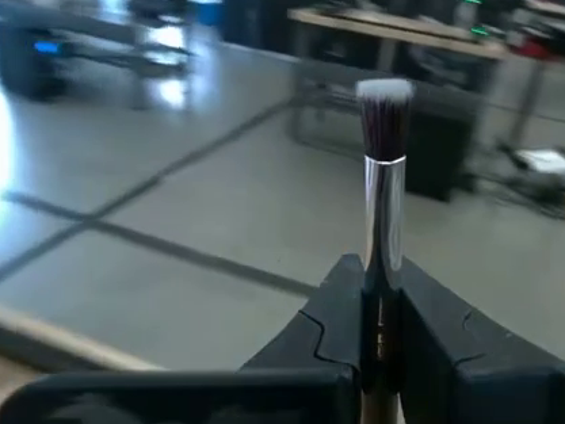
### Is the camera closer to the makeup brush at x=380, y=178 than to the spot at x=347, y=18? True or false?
true

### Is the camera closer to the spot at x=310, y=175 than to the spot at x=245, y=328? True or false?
false

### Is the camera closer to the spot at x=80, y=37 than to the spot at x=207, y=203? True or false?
false

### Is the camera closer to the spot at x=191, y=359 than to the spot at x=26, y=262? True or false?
true

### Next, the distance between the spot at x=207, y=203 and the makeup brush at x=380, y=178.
221 cm

